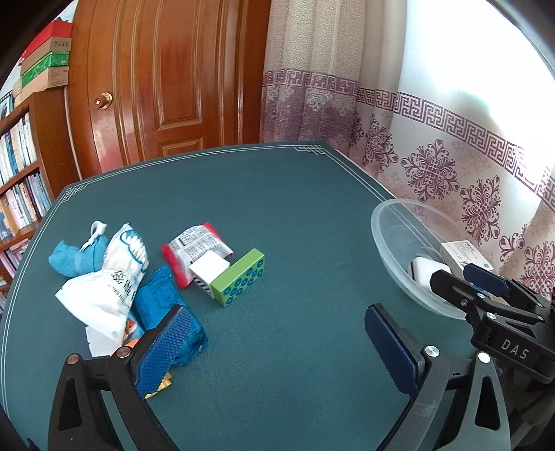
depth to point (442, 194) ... 35 cm
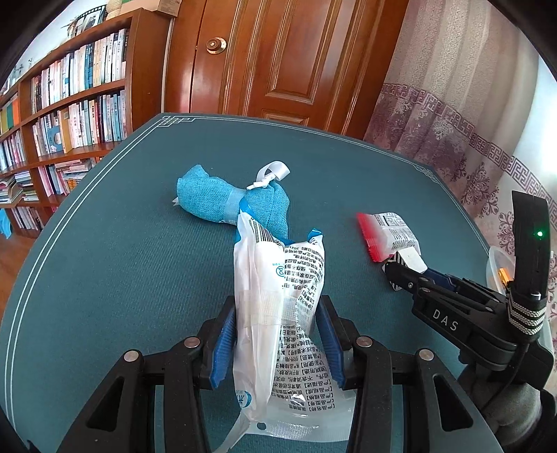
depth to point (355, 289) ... 18 cm
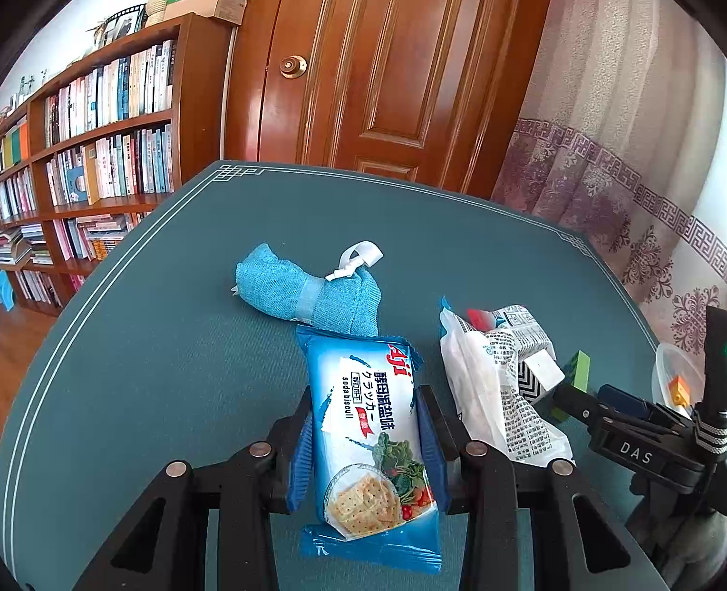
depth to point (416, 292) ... 26 cm
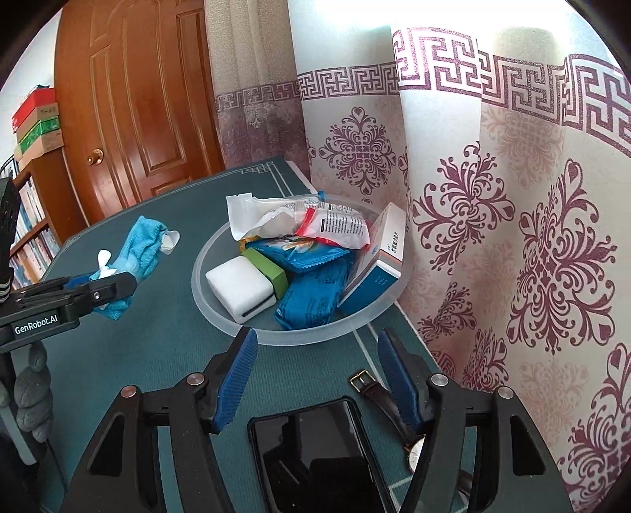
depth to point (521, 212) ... 15 cm
